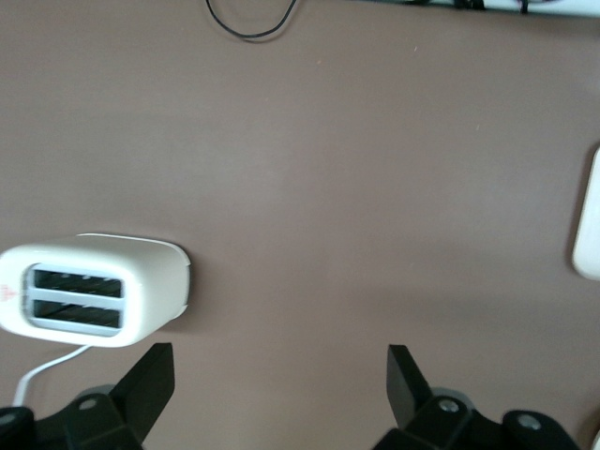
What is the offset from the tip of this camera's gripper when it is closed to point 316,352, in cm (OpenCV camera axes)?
(3.3, 15.1, 45.9)

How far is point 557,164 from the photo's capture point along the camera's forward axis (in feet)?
1.882

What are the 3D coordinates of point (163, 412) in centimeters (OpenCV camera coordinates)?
(-25.3, 33.3, 65.3)

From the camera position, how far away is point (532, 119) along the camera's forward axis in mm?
572

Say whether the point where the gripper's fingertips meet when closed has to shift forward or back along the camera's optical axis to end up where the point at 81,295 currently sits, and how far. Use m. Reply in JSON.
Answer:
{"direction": "forward", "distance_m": 0.328}

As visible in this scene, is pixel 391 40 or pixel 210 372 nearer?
pixel 391 40

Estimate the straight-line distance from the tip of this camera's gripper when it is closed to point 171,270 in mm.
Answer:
439

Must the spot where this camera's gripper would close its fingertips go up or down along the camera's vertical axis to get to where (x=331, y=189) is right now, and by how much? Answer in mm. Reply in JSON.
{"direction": "up", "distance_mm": 127}

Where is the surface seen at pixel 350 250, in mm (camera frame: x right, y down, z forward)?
(79, 36, 608)

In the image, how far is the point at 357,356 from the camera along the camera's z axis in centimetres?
61.8

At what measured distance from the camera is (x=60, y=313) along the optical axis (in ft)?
1.675

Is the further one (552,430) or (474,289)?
(474,289)

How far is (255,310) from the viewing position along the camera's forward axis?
62.7 cm

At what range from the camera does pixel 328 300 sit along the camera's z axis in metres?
0.616

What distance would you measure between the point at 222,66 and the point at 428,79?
338 millimetres

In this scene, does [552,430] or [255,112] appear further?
[255,112]

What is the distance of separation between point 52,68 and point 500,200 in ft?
2.593

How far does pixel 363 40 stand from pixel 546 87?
297 millimetres

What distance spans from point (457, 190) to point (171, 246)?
1.588 ft

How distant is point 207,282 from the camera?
0.630m

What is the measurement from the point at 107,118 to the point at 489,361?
0.771m

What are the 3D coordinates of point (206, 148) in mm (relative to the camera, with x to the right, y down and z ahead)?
(-163, -136, 615)

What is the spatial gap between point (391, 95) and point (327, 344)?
428 mm

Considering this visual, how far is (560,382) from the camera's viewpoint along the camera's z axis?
0.595m

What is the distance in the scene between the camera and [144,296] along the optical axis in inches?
19.11
